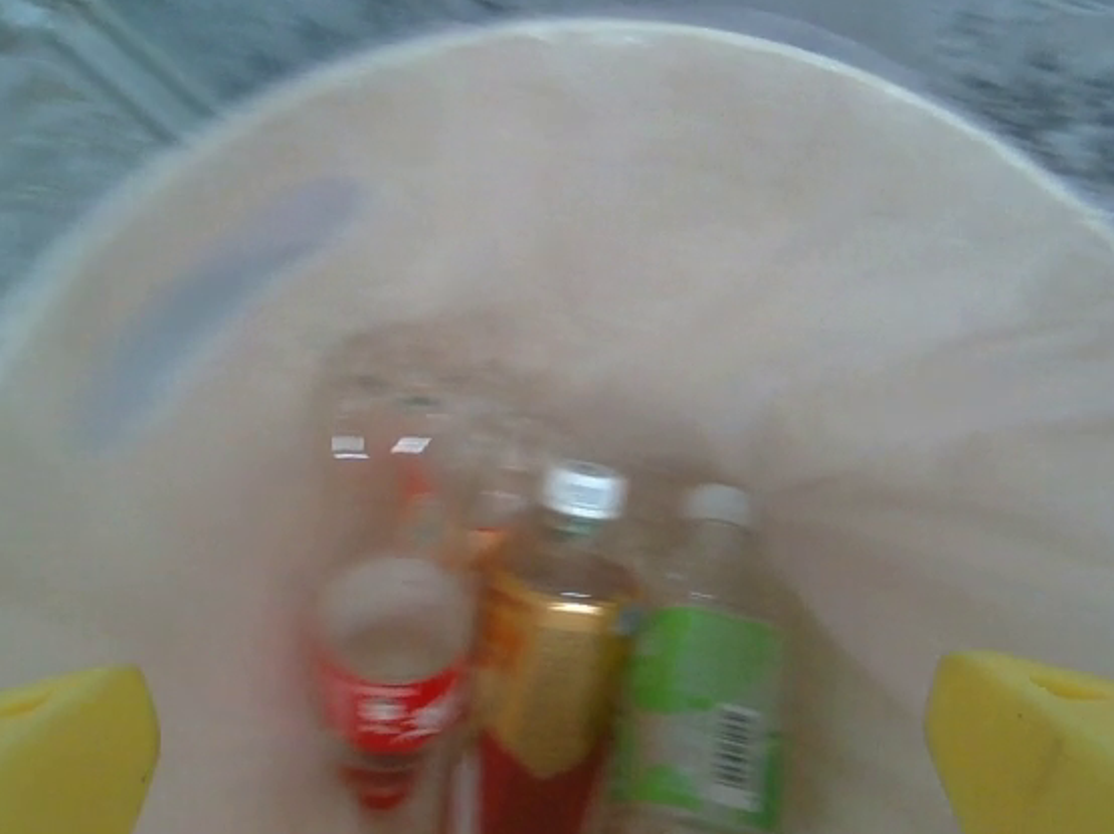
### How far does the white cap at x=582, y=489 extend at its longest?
0.032 meters, roughly.

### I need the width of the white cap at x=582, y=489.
0.022 meters

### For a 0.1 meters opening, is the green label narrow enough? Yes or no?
yes

